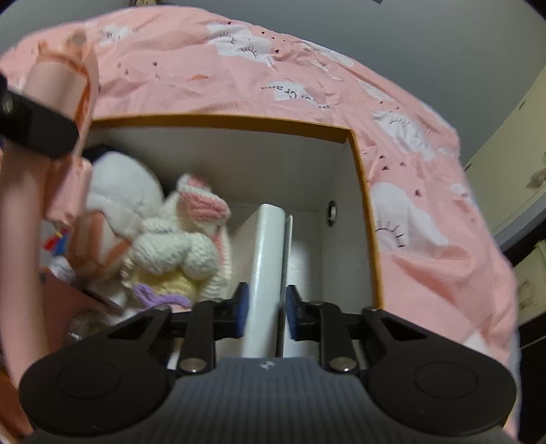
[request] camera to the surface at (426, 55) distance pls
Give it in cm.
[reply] 131.0 centimeters or so.
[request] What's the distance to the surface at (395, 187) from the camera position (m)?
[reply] Around 0.327 meters.
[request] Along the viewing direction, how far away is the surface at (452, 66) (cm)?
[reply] It's 128.1 centimeters away.
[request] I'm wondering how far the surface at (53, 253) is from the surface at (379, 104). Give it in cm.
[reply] I get 86.1 centimeters.
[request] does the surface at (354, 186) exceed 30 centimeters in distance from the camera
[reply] No.
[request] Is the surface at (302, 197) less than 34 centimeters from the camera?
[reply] Yes.
